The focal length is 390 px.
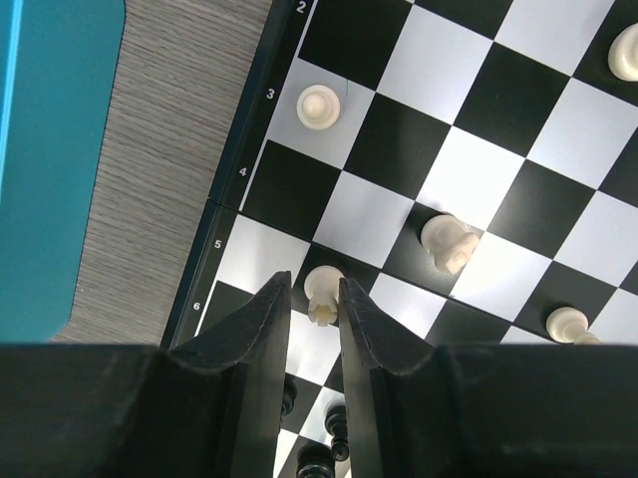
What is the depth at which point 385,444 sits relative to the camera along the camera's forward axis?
0.060 m

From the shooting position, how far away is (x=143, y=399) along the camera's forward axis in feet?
0.115

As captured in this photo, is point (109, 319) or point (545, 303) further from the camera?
point (109, 319)

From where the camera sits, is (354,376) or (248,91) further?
(248,91)

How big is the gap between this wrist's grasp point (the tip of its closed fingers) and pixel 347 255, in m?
0.023

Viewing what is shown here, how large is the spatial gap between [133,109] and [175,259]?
69 millimetres

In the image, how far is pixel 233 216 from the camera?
16.1cm

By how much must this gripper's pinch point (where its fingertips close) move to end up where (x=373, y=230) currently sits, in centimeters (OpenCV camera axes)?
(2.4, -2.1, 1.0)

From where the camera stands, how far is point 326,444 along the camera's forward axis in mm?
193

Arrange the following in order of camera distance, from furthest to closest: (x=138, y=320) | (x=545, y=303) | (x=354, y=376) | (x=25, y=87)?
(x=138, y=320), (x=545, y=303), (x=25, y=87), (x=354, y=376)

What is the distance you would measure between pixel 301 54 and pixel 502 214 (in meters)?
0.099

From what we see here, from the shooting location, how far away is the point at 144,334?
0.198 meters

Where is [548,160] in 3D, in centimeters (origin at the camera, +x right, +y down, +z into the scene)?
(8.7, -3.0, 14.8)

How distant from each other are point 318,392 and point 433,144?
0.403ft

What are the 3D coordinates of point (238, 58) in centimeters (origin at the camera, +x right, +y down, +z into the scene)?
(-3.3, -7.3, 15.8)

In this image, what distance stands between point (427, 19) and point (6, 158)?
147 millimetres

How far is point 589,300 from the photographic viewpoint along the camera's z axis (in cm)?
16.4

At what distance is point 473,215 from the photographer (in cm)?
15.6

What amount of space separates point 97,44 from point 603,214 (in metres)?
0.205

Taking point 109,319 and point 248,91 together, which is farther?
point 109,319

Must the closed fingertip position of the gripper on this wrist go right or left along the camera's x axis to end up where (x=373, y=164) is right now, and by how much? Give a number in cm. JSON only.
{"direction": "right", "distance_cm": 2.3}

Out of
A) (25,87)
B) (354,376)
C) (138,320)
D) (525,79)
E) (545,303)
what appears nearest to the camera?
(354,376)

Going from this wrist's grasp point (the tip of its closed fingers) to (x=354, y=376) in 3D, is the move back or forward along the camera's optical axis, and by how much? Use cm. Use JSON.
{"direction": "back", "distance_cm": 6.6}

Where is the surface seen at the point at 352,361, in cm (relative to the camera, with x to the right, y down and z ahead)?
(0.7, 2.8, 8.8)

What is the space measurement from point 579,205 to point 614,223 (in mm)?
17

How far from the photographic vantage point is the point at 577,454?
29 mm

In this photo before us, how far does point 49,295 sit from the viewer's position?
0.563 feet
